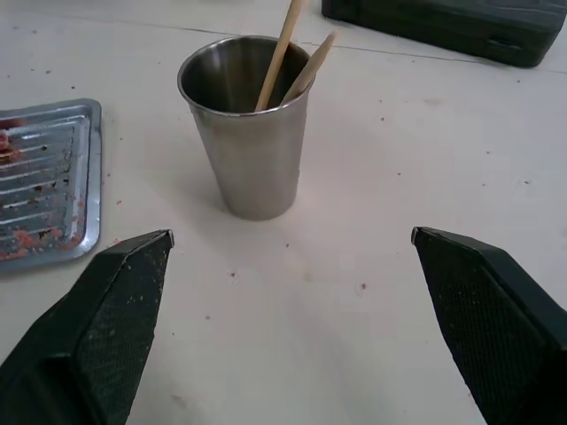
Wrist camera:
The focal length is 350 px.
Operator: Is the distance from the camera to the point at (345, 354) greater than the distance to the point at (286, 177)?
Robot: No.
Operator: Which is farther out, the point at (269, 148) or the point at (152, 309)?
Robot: Probably the point at (269, 148).
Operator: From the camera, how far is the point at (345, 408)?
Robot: It's about 15.4 cm away.
